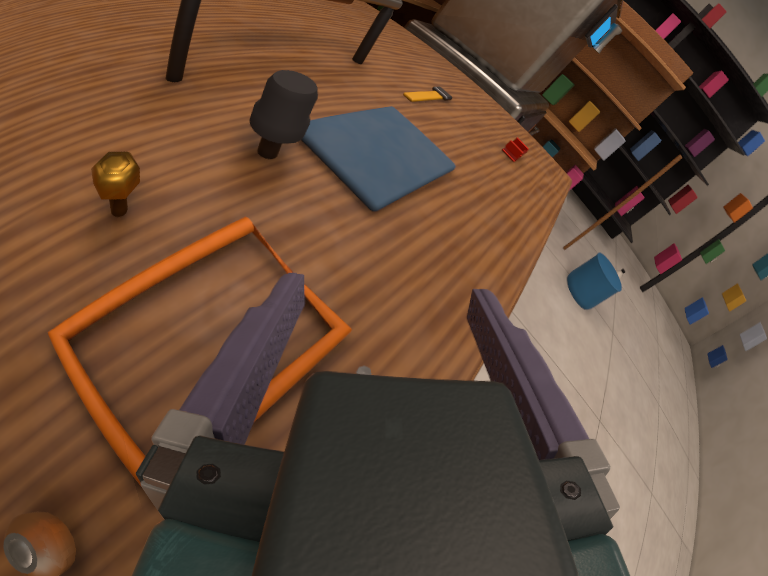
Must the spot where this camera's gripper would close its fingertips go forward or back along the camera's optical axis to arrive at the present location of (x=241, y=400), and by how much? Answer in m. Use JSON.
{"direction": "back", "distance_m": 0.082}

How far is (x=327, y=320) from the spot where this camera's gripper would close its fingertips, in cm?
11.5

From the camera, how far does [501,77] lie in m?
1.21

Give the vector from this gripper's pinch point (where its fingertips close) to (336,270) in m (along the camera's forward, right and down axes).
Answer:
(0.145, -0.044, -0.020)

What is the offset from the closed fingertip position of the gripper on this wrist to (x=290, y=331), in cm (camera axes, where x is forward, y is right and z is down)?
(-2.5, -4.1, 1.4)

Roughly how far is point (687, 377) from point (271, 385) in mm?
5437

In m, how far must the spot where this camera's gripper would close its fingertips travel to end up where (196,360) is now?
0.14

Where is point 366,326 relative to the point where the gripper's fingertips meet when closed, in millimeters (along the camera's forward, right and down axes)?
(131, -17, 29)

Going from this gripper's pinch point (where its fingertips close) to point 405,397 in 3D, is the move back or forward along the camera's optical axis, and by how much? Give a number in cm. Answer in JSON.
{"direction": "back", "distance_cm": 12.3}

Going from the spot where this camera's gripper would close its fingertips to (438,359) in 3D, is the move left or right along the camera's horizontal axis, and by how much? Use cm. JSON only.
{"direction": "right", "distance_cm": 4.9}

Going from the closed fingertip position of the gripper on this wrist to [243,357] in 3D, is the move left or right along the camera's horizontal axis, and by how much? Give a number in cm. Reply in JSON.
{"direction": "left", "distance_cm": 4.4}

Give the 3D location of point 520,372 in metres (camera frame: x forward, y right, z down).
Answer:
(0.106, 0.044, 0.027)

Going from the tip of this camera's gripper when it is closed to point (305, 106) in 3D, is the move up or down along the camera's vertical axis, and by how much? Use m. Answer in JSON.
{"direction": "up", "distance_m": 0.168}

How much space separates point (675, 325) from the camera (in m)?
4.06

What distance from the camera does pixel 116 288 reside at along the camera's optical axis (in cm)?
19.2

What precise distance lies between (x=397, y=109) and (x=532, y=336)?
5.455ft

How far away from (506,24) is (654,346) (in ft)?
11.84

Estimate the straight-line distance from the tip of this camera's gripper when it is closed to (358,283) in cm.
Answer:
15.2

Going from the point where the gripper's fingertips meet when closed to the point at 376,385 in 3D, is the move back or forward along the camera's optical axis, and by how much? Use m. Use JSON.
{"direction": "back", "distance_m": 0.121}

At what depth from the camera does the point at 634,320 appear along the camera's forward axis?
9.767ft
